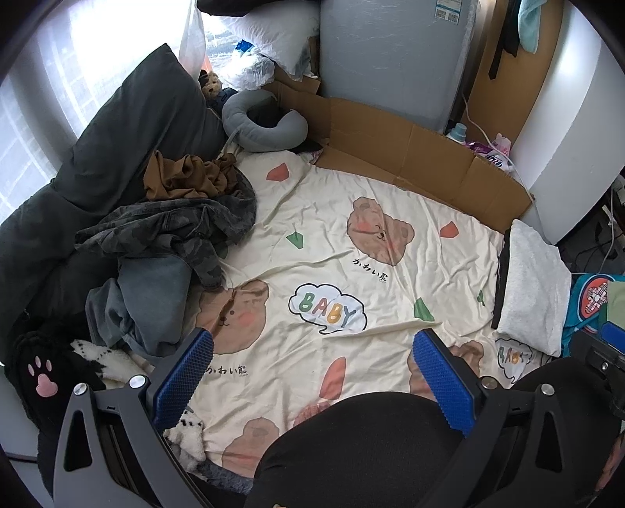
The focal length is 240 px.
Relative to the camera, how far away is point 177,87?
0.460 m

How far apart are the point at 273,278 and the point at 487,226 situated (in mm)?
687

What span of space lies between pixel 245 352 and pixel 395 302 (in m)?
0.366

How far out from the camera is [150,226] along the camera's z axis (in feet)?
1.421

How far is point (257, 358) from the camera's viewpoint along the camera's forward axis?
1.624 feet

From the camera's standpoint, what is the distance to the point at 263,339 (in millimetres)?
509

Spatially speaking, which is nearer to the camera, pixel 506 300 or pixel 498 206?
pixel 506 300

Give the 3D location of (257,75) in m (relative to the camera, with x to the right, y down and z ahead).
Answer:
(-0.176, -0.600, 0.573)

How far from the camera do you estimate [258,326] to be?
523mm

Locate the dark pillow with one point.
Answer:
(129, 145)

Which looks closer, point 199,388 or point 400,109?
point 199,388

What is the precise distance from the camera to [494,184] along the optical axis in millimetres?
536

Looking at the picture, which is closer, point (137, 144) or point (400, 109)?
point (137, 144)

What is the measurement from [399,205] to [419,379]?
492mm

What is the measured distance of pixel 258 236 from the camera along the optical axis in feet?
2.079

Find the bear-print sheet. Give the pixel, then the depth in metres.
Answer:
[352, 274], 0.584 metres

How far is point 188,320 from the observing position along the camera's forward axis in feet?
1.727

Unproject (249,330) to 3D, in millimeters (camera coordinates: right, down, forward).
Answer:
(-143, 148, 520)

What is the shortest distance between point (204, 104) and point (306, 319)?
2.323 feet
